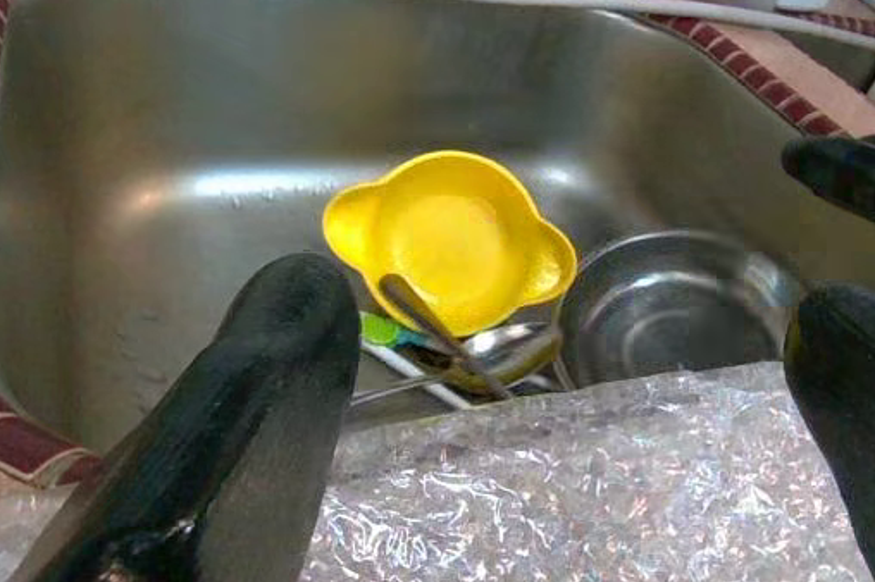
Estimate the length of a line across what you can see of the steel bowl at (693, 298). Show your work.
True size ≈ 14.8 cm
Opposite edges: (557, 318), (800, 284)
Size in pixels = √((800 − 557)² + (318 − 284)²) = 245 px
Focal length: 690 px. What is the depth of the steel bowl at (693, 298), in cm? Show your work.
Distance = focal length × true size ÷ size in pixels = 690 × 14.8 ÷ 245 = 41.7 cm
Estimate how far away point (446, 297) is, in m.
0.416
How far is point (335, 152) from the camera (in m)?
0.448
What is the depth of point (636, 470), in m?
0.149
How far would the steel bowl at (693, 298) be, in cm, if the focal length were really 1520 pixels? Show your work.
Distance = focal length × true size ÷ size in pixels = 1520 × 14.8 ÷ 245 = 91.8 cm
